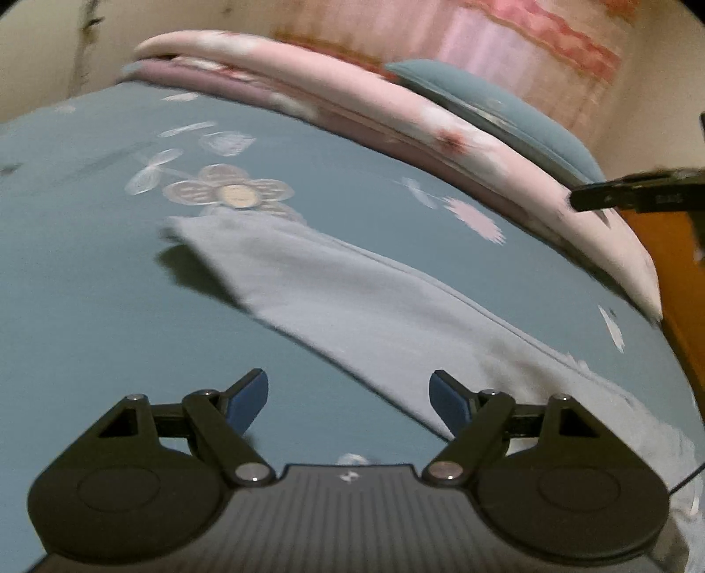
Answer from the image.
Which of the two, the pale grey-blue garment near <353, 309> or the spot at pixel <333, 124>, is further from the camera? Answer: spot at pixel <333, 124>
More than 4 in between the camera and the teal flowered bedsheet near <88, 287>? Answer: Yes.
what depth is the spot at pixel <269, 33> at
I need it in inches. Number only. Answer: 68.6
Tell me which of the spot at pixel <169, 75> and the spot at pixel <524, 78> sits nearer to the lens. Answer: spot at pixel <169, 75>
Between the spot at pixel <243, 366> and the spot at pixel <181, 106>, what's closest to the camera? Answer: spot at pixel <243, 366>
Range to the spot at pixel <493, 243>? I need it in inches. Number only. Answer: 22.6
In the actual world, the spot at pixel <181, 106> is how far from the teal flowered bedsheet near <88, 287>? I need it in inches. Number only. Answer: 23.4
